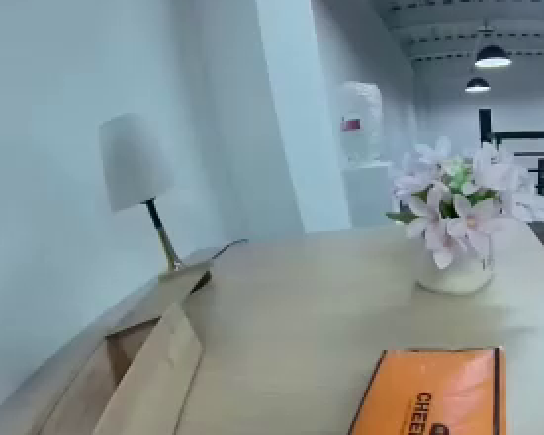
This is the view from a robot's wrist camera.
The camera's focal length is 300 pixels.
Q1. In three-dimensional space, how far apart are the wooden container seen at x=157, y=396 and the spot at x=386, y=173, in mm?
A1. 1626

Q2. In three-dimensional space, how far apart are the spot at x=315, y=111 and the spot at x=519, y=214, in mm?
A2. 1294

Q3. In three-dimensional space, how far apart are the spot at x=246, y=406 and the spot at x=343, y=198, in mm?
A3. 1463

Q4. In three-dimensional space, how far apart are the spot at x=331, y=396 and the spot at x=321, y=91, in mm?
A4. 1518

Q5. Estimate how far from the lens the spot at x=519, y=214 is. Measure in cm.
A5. 25.8

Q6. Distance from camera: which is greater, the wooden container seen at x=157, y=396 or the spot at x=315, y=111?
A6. spot at x=315, y=111

